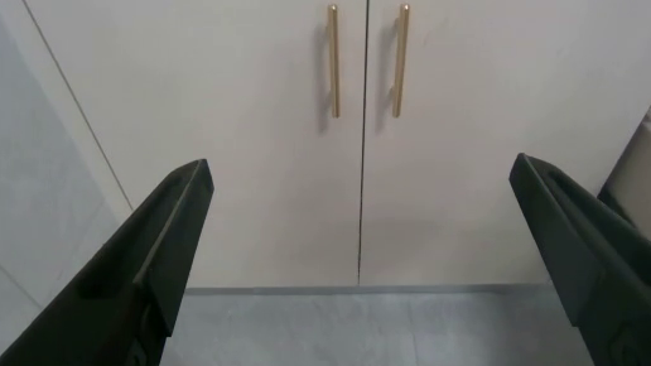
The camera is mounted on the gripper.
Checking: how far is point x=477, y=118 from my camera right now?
About 565 millimetres
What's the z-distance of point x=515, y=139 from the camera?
About 593 millimetres
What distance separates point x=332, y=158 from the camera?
About 613 millimetres
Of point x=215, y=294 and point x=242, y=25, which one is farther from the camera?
Point x=215, y=294
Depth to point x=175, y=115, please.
About 558 millimetres
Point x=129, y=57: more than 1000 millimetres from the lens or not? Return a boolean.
False
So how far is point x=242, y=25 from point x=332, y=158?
About 227 millimetres
